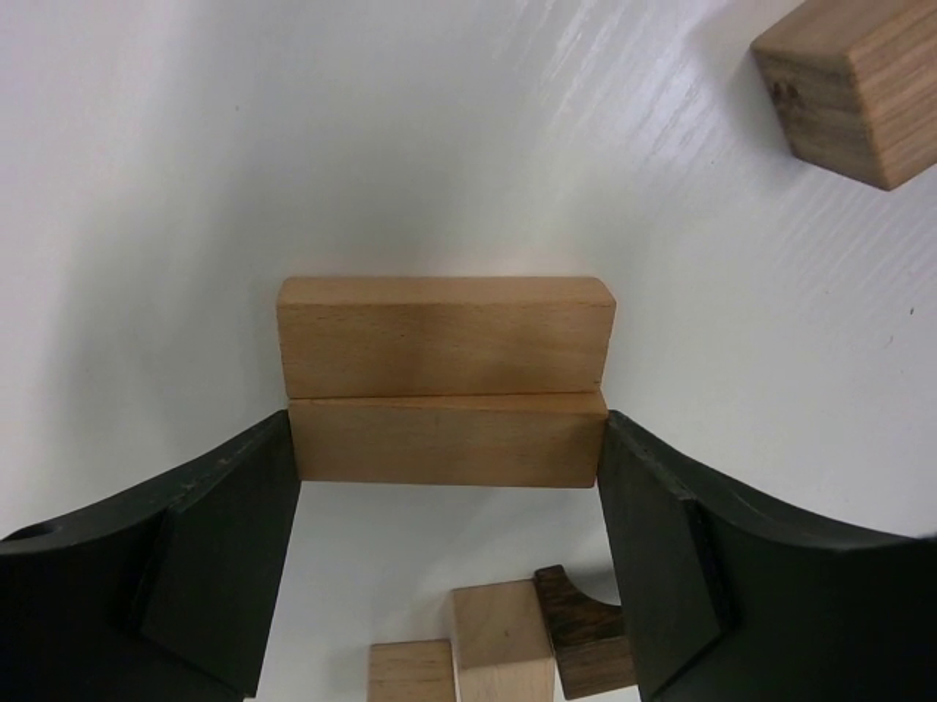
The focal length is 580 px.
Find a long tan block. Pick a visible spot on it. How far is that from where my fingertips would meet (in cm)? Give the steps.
Where the fingertips would meet: pixel (448, 423), depth ≈ 14.9 cm
Long tan block: pixel (508, 439), depth ≈ 13.8 cm
Ahead = object depth − fingertip depth = 13.8 − 14.9 = -1.1 cm
Right of the fingertips ≈ 1.5 cm
Down from the fingertips ≈ 0.3 cm
Total distance = √(ahead² + right² + down²) = √((-1.1)² + 1.5² + 0.3²) = 1.9 cm
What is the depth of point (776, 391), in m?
0.17
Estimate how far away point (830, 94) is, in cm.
10.2
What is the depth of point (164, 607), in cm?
8.1
